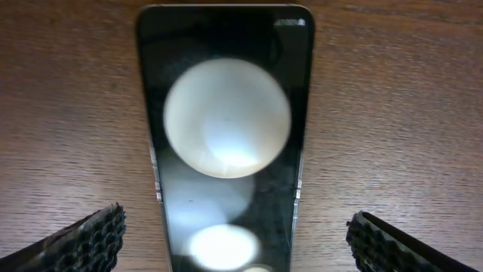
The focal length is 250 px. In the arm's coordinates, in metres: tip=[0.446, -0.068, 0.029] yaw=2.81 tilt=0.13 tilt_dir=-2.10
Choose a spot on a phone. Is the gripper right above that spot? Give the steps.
Phone: at (230, 215)
Going straight down, the gripper lands at: (239, 184)
Gap right in the image ≈ -0.005 m
Gap up in the image ≈ -0.020 m
Image right, in the arm's axes = (cos(yaw), sin(yaw)) = (cos(2.81), sin(2.81)) = (-0.946, 0.326)
Image up, in the arm's axes = (-sin(yaw), cos(yaw)) = (-0.326, -0.946)
Move = gap right · image right + gap up · image up = -0.005 · (-0.946, 0.326) + (-0.020) · (-0.326, -0.946) = (0.011, 0.017) m
Target = tip + move = (0.446, -0.068) + (0.011, 0.017) = (0.457, -0.051) m
Length of the move = √(0.011² + 0.017²) = 0.02025 m
Lined up (within 0.02 m)? 0.02025 ≥ 0.02, so no
